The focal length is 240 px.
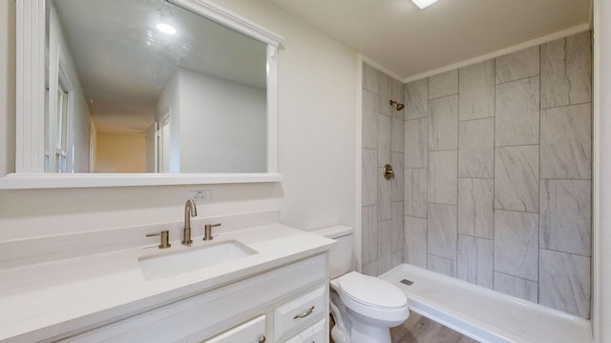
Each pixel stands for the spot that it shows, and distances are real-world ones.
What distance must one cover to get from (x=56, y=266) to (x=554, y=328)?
2956 millimetres

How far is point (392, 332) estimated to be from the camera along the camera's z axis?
1.78 metres

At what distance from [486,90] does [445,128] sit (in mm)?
460

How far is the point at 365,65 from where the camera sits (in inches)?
88.2

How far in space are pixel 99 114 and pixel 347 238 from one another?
5.44 feet

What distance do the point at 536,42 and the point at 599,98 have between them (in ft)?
4.05

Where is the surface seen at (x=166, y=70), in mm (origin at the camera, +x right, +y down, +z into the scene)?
(-703, -510, 1211)

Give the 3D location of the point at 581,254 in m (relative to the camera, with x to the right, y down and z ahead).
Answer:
(2.06, 0.62, 1.78)

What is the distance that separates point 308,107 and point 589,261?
2352 mm

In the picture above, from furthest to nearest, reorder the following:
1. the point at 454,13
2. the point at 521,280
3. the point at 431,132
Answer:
the point at 431,132 > the point at 521,280 > the point at 454,13

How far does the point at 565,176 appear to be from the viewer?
1842 mm

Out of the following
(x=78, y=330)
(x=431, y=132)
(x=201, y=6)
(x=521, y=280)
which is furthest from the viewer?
(x=431, y=132)

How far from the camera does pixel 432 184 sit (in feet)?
8.36

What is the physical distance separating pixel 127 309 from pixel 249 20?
150 cm

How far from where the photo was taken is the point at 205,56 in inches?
52.7

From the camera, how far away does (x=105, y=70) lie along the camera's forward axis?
107 centimetres

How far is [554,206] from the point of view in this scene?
1888 millimetres

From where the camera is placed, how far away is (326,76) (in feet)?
6.21

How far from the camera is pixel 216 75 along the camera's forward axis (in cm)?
138

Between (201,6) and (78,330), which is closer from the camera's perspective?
(78,330)

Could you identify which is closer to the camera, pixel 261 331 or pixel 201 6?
pixel 261 331

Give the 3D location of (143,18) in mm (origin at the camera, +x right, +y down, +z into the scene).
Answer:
(-759, -719, 1122)

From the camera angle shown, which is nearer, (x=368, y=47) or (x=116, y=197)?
(x=116, y=197)
